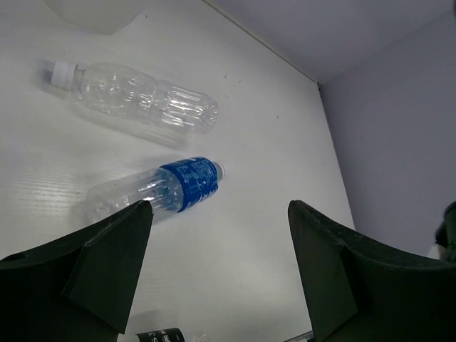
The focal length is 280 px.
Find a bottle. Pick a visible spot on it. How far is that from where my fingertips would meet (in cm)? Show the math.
Where the fingertips would meet: at (219, 205), depth ≈ 14.9 cm
Bottle: at (173, 187), depth ≈ 34.3 cm
Forward = object depth - fingertip depth = 34.3 - 14.9 = 19.4 cm
Right of the fingertips ≈ -6.4 cm
Down from the fingertips ≈ -0.1 cm
Straight-line distance = √(forward² + right² + down²) = √(19.4² + (-6.4)² + (-0.1)²) = 20.4 cm
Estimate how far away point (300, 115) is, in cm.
77.6
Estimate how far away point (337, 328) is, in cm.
8.4
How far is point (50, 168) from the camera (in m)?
0.298
